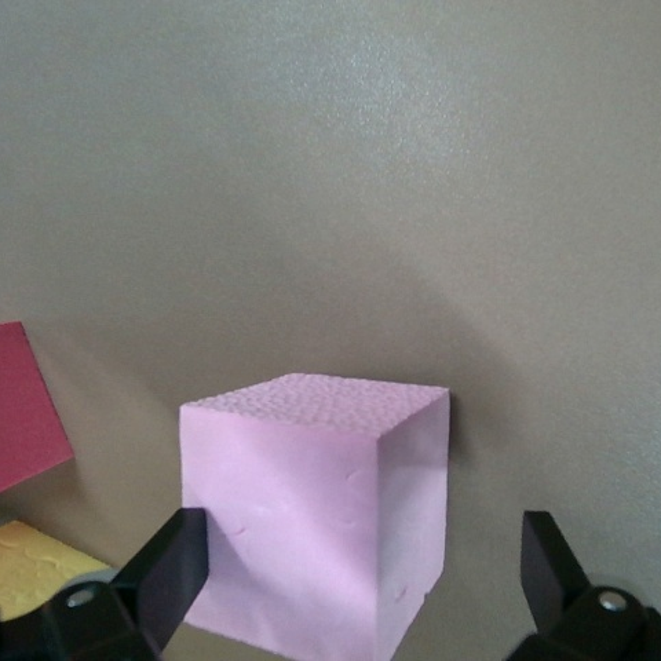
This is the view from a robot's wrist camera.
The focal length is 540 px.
[request] If x increases rightward in the image, is the image x of the pink block seen at (317,474) minus the image x of the red block seen at (11,437) negative or positive?
[reply] Positive
[request] Suppose a depth sensor's output is colored so far things are bright and near things are dark. Which of the pink block seen at (317,474) or the yellow block seen at (17,565) shows up darker?
[reply] The pink block
[request] To set a cup at the far right of the pair in the image, next to which object should it go, the pink block seen at (317,474) or the red block seen at (11,437)?
[reply] The pink block
[request] In standard image coordinates, where y grows downward, which of the yellow block seen at (17,565) or the red block seen at (11,437) has the larger y value?
[reply] The yellow block
